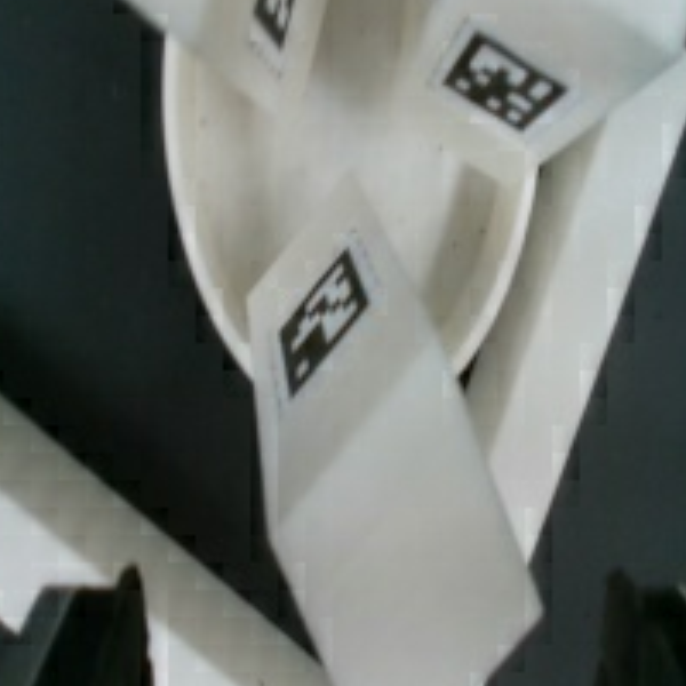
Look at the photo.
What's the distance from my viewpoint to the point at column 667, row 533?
19.9 cm

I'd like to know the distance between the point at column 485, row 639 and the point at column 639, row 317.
12.5 cm

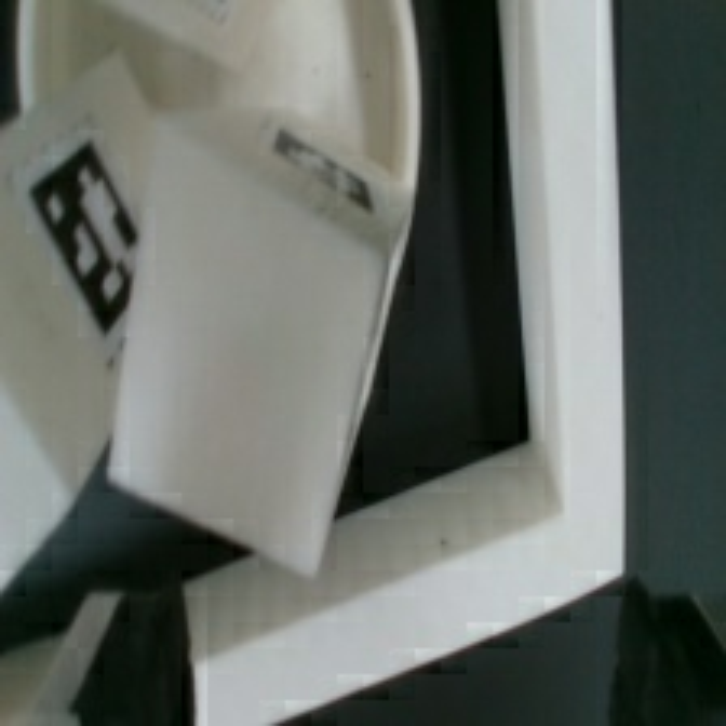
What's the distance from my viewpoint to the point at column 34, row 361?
8.5 cm

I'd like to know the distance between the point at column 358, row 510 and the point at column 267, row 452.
11.2 cm

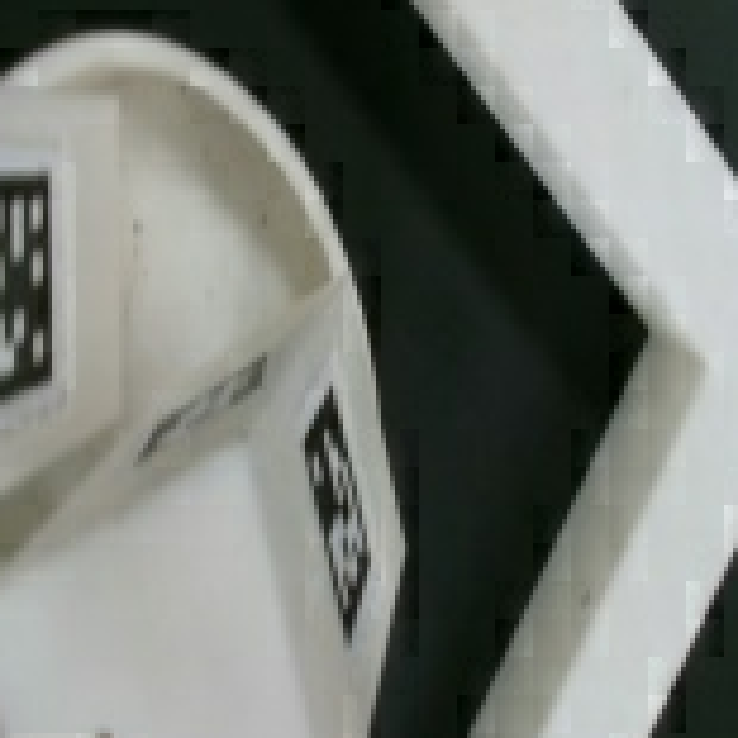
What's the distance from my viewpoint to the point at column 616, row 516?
16.9 cm

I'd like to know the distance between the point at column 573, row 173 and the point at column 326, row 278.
5.2 cm

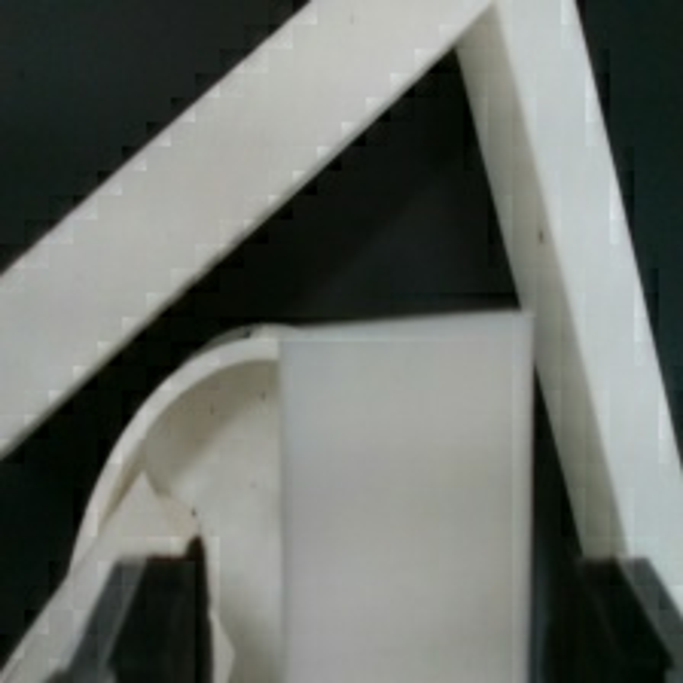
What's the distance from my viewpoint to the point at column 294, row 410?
6.1 cm

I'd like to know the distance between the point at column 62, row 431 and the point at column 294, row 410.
11.5 cm

